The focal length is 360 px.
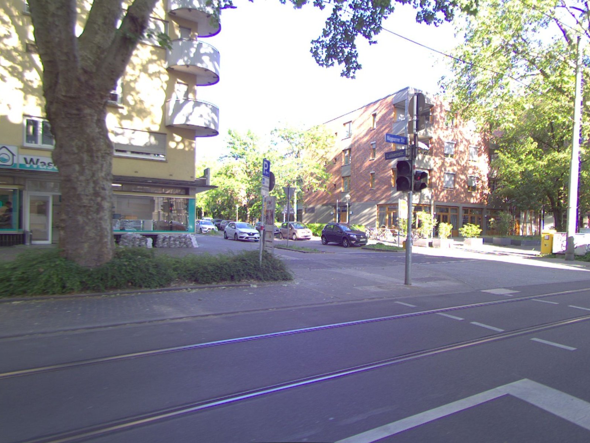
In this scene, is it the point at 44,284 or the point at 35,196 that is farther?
the point at 35,196

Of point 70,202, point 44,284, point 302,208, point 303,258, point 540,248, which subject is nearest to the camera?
point 44,284

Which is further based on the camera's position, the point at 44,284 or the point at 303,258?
the point at 303,258

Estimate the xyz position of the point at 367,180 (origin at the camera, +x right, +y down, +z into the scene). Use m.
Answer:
(7.66, -4.18, 38.43)

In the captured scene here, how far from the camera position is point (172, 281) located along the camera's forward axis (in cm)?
799

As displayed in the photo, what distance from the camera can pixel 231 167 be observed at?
184 ft

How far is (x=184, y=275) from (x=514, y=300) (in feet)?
23.0

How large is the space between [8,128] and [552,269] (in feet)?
71.4

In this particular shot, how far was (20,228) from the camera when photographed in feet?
50.9

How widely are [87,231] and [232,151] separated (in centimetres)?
4780

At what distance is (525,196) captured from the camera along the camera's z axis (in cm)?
3113

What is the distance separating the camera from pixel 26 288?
21.2 ft

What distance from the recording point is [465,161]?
38100mm

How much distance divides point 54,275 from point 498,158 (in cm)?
3758

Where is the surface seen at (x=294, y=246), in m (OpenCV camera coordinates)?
(-0.06, 1.29, 19.23)

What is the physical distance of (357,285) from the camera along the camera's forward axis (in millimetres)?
8512

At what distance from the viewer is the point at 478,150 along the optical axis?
129 ft

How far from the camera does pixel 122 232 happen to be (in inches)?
660

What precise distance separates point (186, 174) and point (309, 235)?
15734mm

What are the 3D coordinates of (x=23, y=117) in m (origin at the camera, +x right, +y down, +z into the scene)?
(-11.72, -4.28, 15.68)

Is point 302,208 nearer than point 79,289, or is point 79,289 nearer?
point 79,289

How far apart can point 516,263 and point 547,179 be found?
1147 inches

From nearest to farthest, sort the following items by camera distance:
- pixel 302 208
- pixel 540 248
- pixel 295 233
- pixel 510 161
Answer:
pixel 540 248 → pixel 295 233 → pixel 510 161 → pixel 302 208
